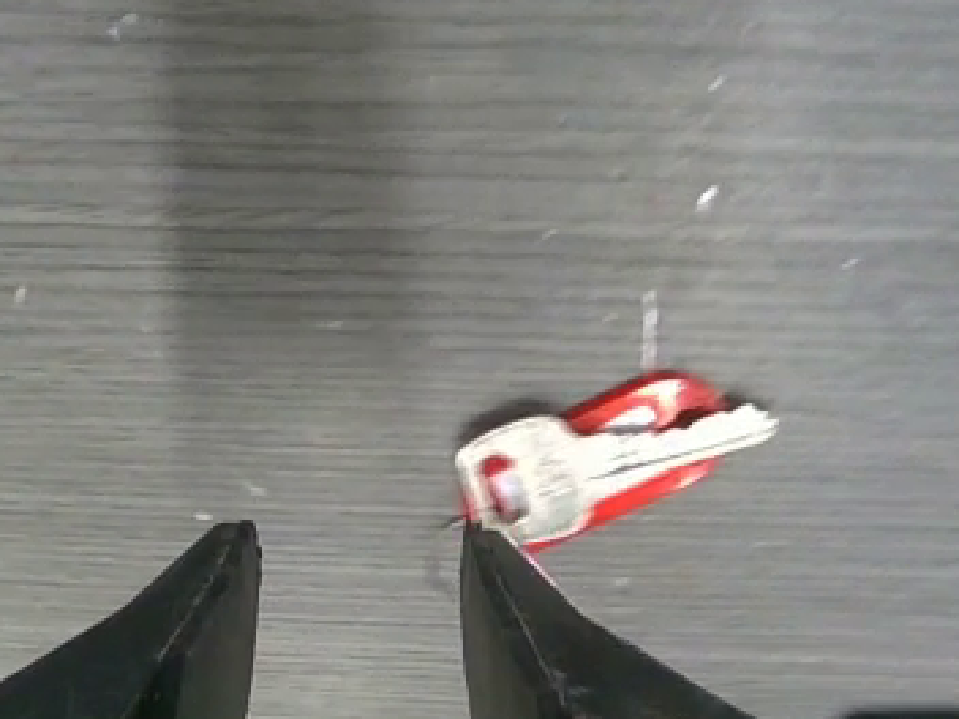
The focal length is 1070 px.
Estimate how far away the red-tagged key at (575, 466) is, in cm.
18.6
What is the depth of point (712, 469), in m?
0.188
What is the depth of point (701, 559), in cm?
19.6
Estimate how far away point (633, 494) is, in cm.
18.9
